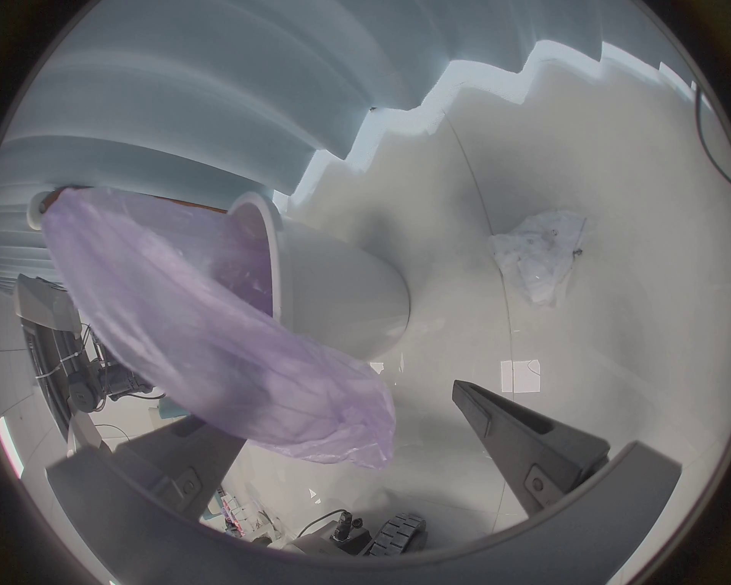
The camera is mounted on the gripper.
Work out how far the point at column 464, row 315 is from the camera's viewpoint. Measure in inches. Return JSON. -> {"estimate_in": 10.4}
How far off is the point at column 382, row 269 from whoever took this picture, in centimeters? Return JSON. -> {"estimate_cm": 26.9}
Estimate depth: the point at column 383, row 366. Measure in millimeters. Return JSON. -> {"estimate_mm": 342}
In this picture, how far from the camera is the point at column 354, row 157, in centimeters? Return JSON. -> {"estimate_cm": 39.7}
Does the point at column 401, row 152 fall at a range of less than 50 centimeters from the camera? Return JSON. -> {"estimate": true}
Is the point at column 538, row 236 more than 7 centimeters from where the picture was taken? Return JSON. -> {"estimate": true}
